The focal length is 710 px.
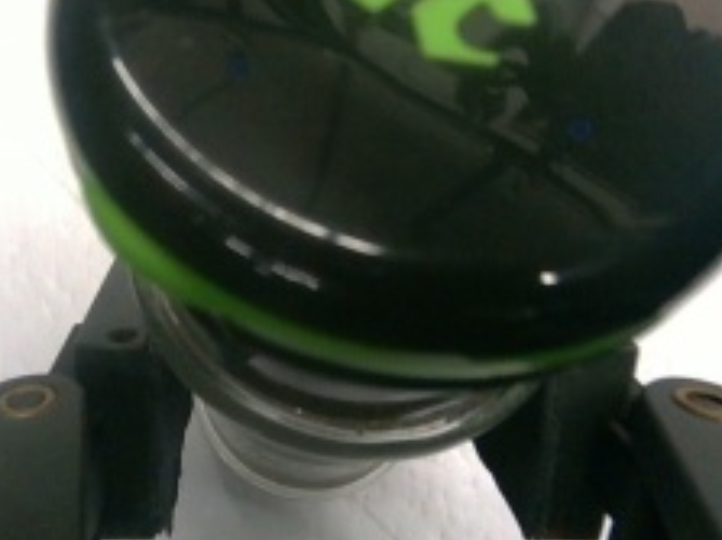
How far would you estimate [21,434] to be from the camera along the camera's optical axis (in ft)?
0.194

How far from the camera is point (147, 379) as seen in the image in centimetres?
7.0

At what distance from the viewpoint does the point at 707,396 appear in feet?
0.247

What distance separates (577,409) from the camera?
0.077 metres

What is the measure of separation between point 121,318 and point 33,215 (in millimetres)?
92

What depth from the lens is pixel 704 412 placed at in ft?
0.238

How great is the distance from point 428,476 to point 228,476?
0.039 metres

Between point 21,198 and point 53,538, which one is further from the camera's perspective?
point 21,198

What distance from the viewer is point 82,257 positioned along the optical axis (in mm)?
149

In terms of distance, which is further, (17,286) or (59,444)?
(17,286)

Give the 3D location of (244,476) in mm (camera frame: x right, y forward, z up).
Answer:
(-22, 134, -39)

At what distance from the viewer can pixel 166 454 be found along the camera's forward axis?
7.5cm

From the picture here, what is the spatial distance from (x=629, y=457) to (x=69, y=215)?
12.5 cm

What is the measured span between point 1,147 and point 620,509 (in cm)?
14.7

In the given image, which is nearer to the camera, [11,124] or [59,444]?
[59,444]

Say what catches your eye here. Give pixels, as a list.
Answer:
- jar (351, 421)
- glossy black lid (412, 98)

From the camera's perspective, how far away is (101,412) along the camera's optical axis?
70 mm

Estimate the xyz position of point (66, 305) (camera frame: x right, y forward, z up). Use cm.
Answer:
(-6.4, 14.5, -0.8)
